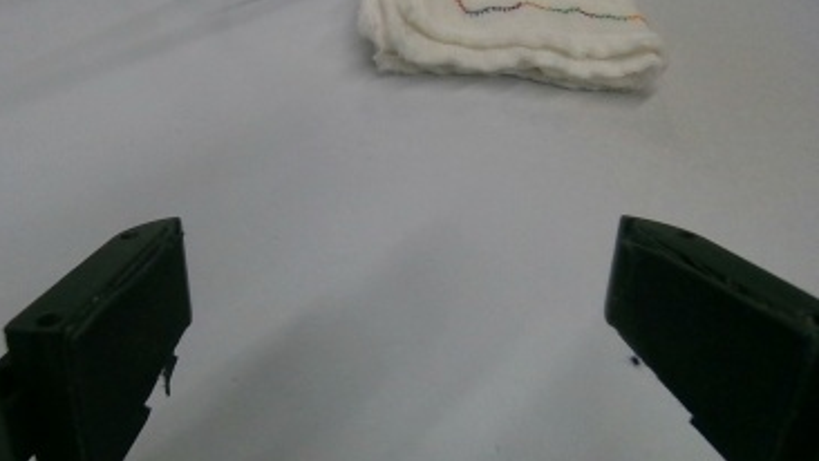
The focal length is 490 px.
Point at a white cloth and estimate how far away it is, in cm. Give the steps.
Position in the image: (482, 7)
Edges: (361, 15), (638, 15)
Span in the image = 638 - 361 = 277 px
True span ~ 13.2 cm
Distance = focal length * true span / span in the image = 490 * 13.2 / 277 = 23.4 cm
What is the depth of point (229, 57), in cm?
20.8
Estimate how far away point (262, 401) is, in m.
0.130
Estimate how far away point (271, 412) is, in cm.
12.9
